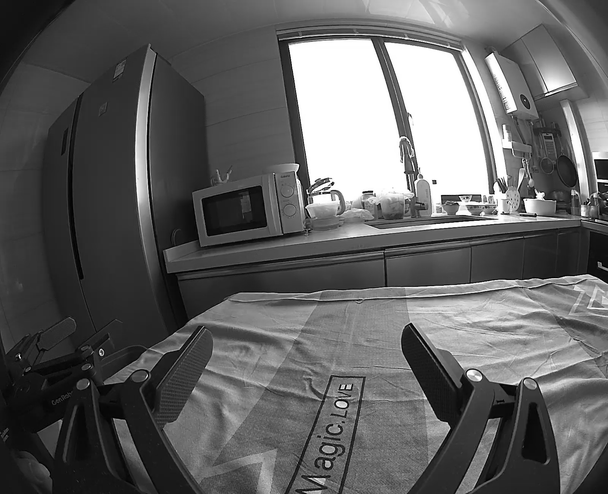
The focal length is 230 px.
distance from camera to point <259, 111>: 111.0 cm
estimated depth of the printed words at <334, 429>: 16.4 cm
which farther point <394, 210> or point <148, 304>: point <394, 210>
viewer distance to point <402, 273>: 69.6 cm
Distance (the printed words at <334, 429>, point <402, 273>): 61.1 cm
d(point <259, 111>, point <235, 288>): 101.8 cm
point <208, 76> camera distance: 103.3 cm
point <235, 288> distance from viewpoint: 74.0 cm
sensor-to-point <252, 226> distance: 89.4 cm
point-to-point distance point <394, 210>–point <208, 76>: 141.9 cm
